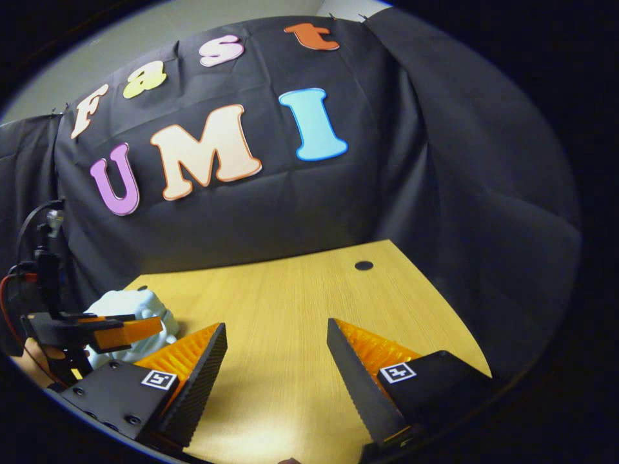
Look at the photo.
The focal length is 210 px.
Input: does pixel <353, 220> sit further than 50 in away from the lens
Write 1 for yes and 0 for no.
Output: 0
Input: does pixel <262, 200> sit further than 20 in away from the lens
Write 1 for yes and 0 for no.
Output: 1
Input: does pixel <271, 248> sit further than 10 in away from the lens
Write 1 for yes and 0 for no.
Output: 1
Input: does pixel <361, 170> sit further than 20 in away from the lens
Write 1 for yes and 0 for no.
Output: 1
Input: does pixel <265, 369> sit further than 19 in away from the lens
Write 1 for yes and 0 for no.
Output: 0
